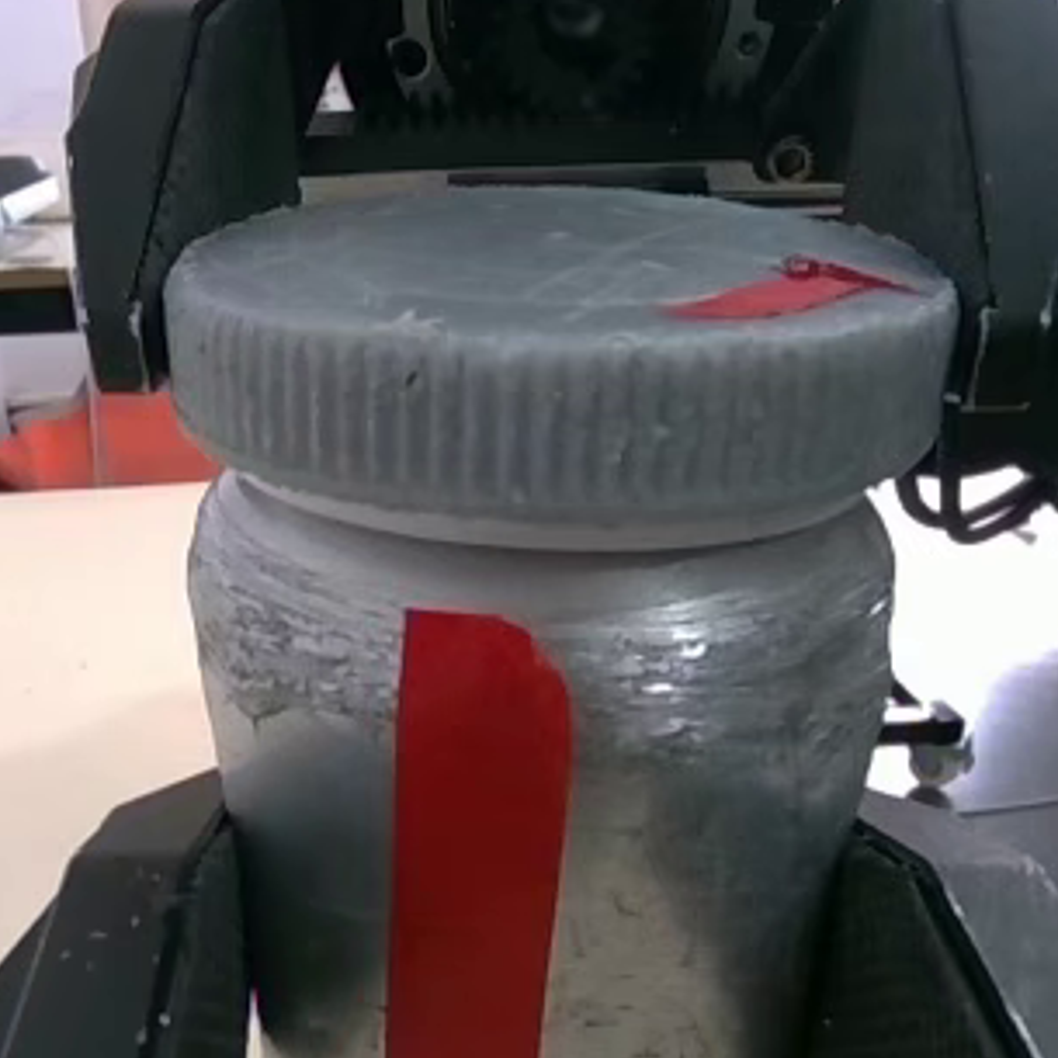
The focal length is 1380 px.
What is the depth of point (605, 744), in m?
0.071
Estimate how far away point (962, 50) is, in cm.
9.8
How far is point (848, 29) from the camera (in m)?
0.138
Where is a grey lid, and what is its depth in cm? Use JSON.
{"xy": [438, 362], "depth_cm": 6.5}
